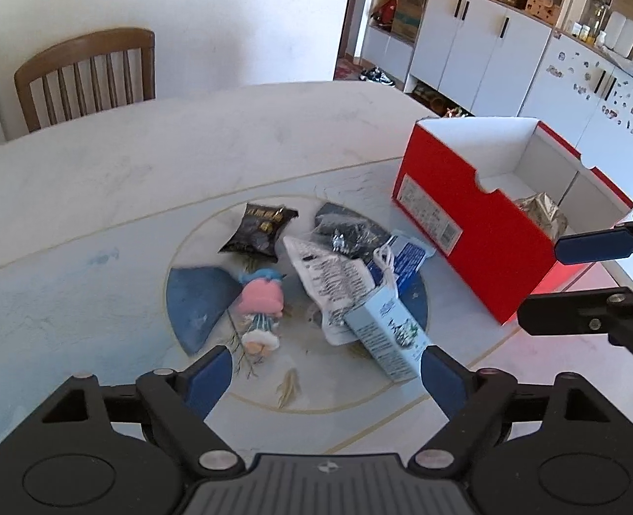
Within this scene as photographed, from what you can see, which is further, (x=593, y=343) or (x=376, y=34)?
(x=376, y=34)

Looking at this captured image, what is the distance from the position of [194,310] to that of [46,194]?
10.41 inches

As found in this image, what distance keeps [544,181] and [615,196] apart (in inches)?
4.65

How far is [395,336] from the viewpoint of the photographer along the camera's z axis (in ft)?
0.872

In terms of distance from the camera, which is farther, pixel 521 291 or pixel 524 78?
pixel 524 78

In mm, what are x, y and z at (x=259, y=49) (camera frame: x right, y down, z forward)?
(-196, -709, 1123)

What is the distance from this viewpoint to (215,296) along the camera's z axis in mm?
309

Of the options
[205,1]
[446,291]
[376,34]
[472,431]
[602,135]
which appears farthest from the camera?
[376,34]

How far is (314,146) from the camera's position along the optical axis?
0.483 metres

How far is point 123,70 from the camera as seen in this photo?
0.903m

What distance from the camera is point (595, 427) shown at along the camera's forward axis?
5.9 centimetres

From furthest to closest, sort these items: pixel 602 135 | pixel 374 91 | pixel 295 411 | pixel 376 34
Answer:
pixel 376 34, pixel 602 135, pixel 374 91, pixel 295 411

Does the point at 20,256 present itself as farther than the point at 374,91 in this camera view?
No

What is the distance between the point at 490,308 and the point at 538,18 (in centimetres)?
193.3

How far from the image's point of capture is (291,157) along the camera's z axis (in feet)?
1.499

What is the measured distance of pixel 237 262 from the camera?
335 millimetres

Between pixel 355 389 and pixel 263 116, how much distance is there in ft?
1.338

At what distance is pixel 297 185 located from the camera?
422 millimetres

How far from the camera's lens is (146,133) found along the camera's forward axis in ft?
1.490

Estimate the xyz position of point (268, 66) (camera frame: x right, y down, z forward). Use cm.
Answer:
(-17.2, -67.2, 118.5)

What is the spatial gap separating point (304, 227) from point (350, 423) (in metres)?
0.199

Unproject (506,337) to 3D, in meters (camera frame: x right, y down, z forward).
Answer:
(0.184, 0.076, 0.323)

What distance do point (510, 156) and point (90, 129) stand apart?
61.9 cm
